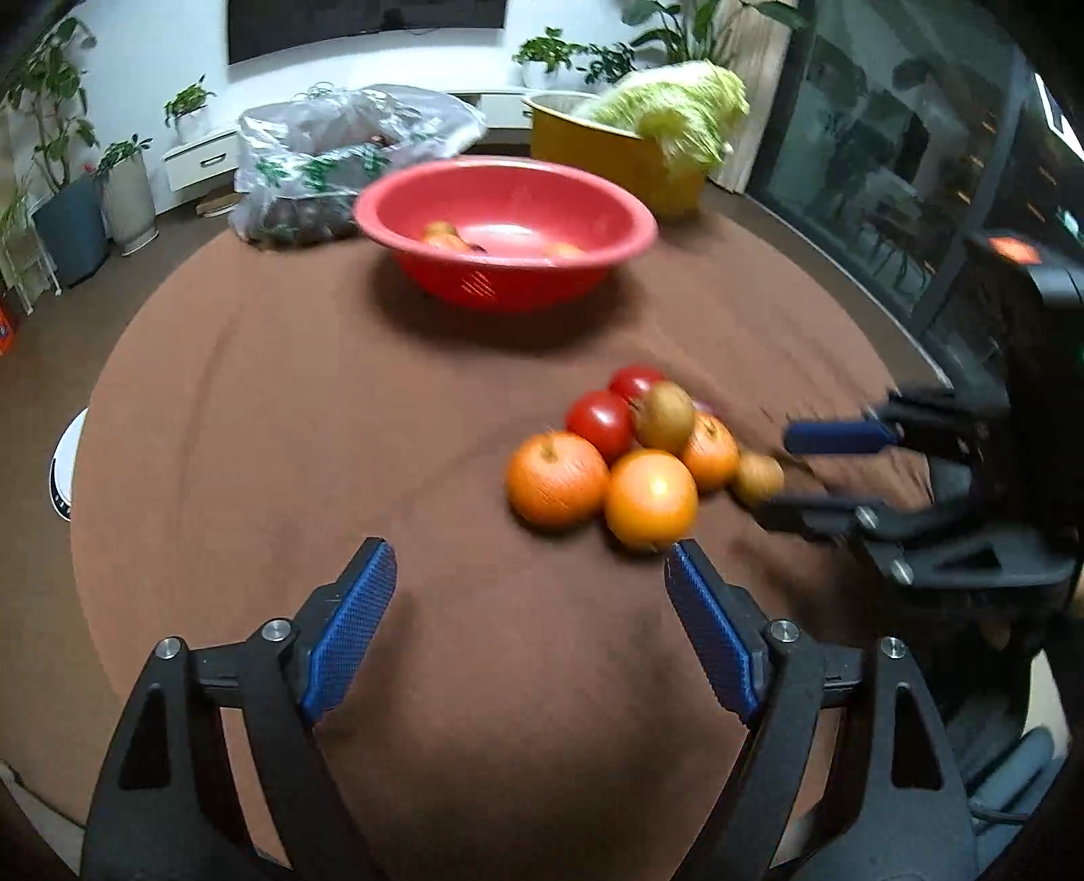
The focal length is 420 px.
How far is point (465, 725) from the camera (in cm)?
11.7
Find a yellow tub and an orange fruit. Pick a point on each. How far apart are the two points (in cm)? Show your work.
Yellow tub: at (615, 154), depth ≈ 32.8 cm
Orange fruit: at (559, 478), depth ≈ 15.2 cm
Difference across the image ≈ 29.2 cm
Depth difference = 32.8 - 15.2 = 17.6 cm
Total distance = √(difference across the image² + depth difference²) = √(29.2² + 17.6²) = 34.1 cm
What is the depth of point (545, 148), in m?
0.372
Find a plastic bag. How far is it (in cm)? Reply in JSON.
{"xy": [291, 181], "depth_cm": 24.0}
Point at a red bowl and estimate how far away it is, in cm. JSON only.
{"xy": [509, 206], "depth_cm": 31.7}
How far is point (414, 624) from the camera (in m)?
0.137
